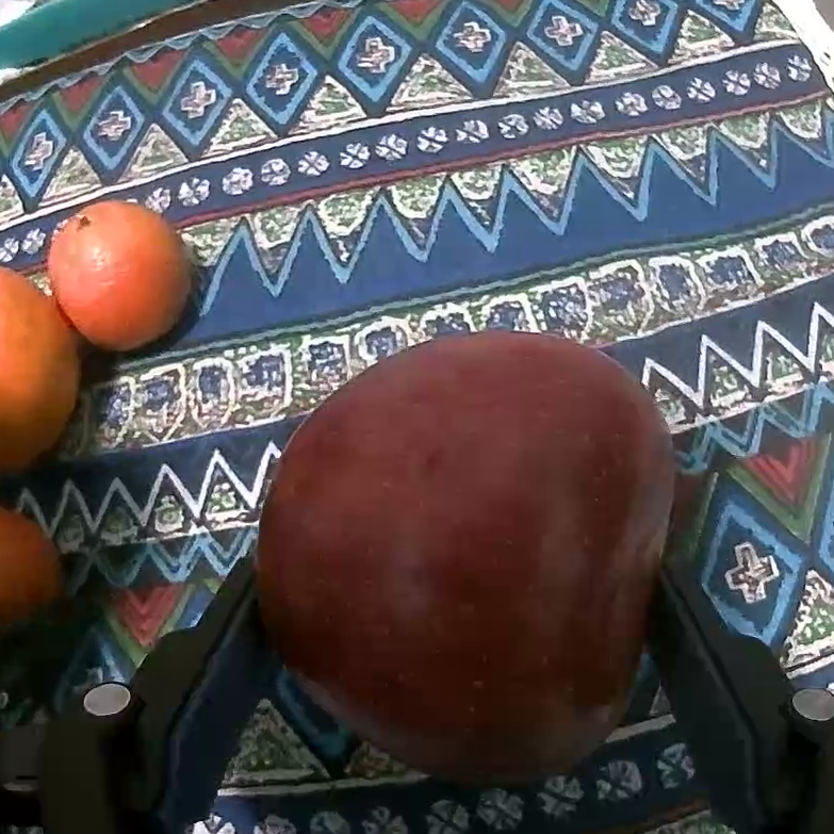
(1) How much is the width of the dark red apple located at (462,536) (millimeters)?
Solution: 62 mm
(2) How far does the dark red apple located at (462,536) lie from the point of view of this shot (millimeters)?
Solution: 84 mm
